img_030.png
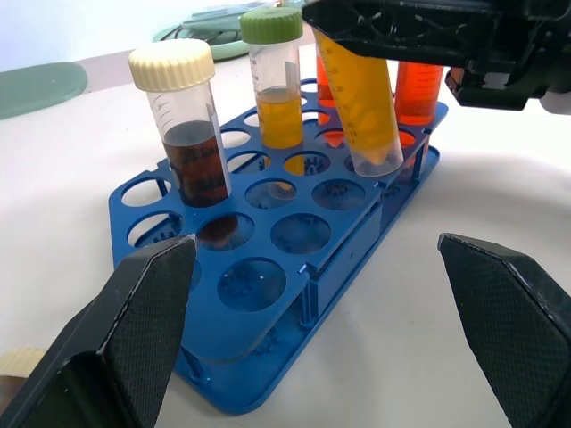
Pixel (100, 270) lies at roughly 8.4 inches from the camera.
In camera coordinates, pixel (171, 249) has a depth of 3.3 inches.
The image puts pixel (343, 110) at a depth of 7.1 inches.
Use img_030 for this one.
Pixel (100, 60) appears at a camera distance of 22.4 inches.
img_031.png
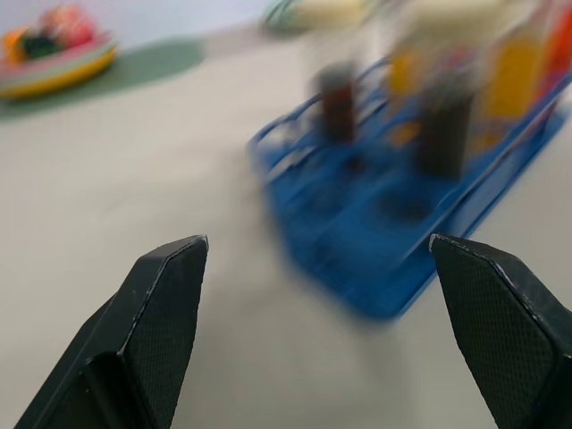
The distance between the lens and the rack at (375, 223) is 6.1 inches.
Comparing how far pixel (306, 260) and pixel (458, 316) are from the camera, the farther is pixel (306, 260).
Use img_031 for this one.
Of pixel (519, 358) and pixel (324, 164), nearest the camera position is pixel (519, 358).
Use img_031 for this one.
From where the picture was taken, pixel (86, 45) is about 21.3 inches away.
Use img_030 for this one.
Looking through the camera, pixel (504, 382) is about 2.9 inches away.
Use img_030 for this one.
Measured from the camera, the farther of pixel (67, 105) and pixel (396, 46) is pixel (67, 105).
